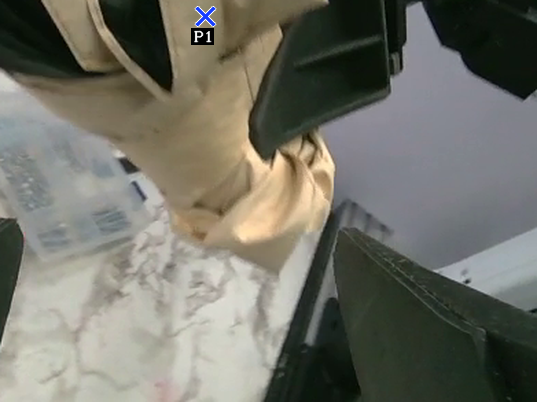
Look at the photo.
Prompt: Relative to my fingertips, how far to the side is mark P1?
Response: Should be 0.8 cm to the right.

